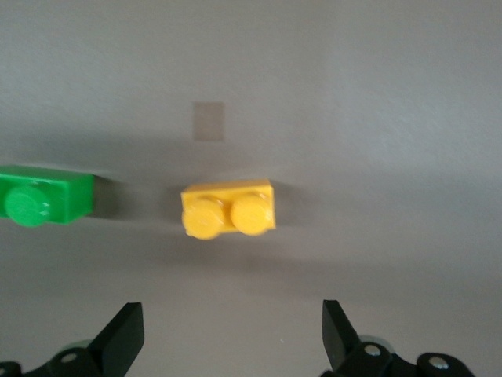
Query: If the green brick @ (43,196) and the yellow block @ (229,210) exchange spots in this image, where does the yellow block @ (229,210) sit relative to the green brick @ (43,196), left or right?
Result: Left.
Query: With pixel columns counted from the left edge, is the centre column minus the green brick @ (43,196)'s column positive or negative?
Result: Positive.
